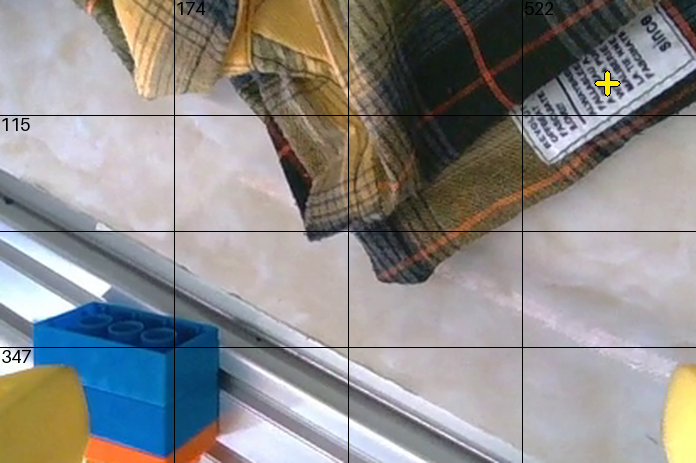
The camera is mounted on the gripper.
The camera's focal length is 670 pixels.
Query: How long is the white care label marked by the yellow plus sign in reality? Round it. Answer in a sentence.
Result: It's 2 inches long.
